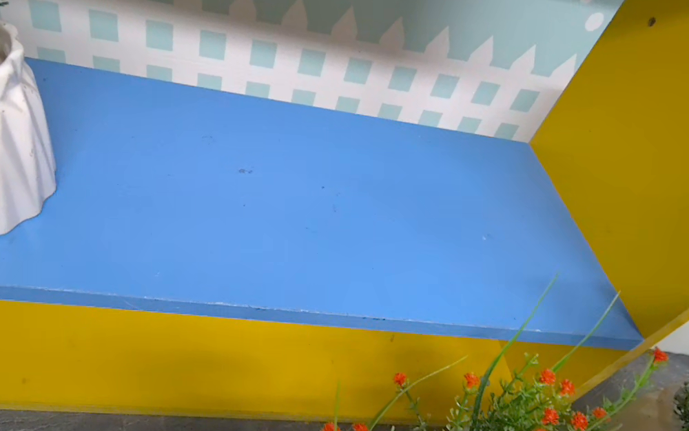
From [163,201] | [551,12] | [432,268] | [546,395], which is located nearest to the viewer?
[546,395]

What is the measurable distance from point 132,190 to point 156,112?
3.18 inches

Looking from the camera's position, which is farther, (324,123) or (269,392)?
(324,123)

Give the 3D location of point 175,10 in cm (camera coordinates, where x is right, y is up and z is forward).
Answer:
(-18.9, 21.1, 50.4)

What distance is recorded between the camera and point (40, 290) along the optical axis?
8.58 inches

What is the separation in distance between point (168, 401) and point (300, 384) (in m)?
0.105

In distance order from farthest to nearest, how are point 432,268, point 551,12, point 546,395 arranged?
1. point 551,12
2. point 432,268
3. point 546,395

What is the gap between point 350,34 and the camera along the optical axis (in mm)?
562

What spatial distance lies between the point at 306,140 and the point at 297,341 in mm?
160

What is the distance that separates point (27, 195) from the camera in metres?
0.230

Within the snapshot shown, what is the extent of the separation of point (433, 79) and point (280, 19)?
21.3cm

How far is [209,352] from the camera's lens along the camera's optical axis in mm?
363

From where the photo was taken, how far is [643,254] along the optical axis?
0.337 m

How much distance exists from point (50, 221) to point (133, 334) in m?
0.137

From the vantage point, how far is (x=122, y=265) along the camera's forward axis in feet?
0.790

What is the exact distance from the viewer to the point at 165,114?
0.337 m

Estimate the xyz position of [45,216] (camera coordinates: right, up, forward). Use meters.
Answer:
(-0.172, -0.001, 0.246)

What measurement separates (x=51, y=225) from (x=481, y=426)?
0.262 metres

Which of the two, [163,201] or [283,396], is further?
[283,396]

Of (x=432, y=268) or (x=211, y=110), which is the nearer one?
(x=432, y=268)

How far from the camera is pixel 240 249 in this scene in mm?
274

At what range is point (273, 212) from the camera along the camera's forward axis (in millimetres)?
304

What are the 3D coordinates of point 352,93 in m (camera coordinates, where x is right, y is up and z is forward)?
(0.006, 0.147, 0.614)
